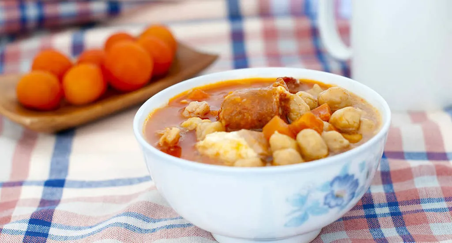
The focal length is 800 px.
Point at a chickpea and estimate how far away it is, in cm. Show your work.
Position in the image: (335, 98)
Edges: (317, 96), (351, 99)
Size in the image = sqrt((351 - 317)^2 + (99 - 96)^2) = 34 px
Real size: about 1.7 cm
Distance from the camera = focal length * real size / size in the image = 800 * 1.7 / 34 = 40.0 cm
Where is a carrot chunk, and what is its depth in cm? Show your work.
Position in the image: (306, 124)
Edges: (288, 125), (322, 122)
Size in the image = sqrt((322 - 288)^2 + (125 - 122)^2) = 34 px
Real size: about 1.6 cm
Distance from the camera = focal length * real size / size in the image = 800 * 1.6 / 34 = 37.6 cm
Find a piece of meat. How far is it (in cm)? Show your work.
Position in the image: (253, 107)
Edges: (218, 118), (286, 94)
Size in the image = sqrt((286 - 218)^2 + (118 - 94)^2) = 72 px
Real size: about 3.5 cm
Distance from the camera = focal length * real size / size in the image = 800 * 3.5 / 72 = 38.9 cm
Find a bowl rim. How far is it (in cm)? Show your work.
Position in the image: (266, 168)
Edges: (136, 136), (389, 125)
Size in the image = sqrt((389 - 136)^2 + (136 - 125)^2) = 253 px
Real size: about 11.2 cm
Distance from the camera = focal length * real size / size in the image = 800 * 11.2 / 253 = 35.4 cm
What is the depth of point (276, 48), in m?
0.687
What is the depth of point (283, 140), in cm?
35.7
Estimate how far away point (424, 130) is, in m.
0.503
